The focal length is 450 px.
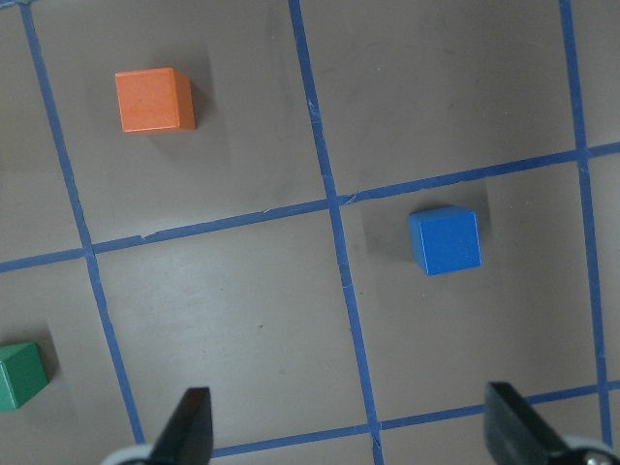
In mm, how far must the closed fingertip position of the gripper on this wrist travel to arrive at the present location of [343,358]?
304

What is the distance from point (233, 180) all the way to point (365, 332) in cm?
19.8

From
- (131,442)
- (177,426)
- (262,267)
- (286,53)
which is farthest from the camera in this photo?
(131,442)

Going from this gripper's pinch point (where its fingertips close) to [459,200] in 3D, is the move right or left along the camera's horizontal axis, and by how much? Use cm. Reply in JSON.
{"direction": "right", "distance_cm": 12.8}

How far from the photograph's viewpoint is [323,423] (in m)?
0.47

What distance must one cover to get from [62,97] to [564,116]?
46.5cm

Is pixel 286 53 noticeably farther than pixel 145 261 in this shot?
No

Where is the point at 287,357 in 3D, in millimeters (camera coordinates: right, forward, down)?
(-25, 457, 127)

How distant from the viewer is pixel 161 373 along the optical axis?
463 mm

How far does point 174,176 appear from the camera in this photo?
0.43 meters

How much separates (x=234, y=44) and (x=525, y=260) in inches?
13.40

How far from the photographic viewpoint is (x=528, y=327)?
44.6 centimetres

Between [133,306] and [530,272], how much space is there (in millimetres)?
393

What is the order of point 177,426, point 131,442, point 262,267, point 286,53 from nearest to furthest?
point 177,426 → point 286,53 → point 262,267 → point 131,442

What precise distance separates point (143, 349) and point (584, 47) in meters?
0.51

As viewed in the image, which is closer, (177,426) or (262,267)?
(177,426)

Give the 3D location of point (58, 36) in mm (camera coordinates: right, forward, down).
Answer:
(-232, 411, -180)

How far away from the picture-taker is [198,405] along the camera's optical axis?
13.2 cm

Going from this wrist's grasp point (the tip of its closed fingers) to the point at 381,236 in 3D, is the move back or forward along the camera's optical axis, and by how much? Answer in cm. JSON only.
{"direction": "forward", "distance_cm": 27.4}

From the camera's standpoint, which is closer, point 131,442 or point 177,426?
point 177,426

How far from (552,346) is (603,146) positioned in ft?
0.65

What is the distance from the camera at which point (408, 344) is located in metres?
0.45

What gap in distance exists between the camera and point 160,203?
0.43 meters

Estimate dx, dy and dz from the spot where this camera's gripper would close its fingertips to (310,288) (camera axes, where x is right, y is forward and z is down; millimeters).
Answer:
(-13, 284, -3)

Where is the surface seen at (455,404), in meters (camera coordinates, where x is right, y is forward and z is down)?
(0.147, 0.461, 0.176)

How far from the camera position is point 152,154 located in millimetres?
427

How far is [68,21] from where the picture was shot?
1.340ft
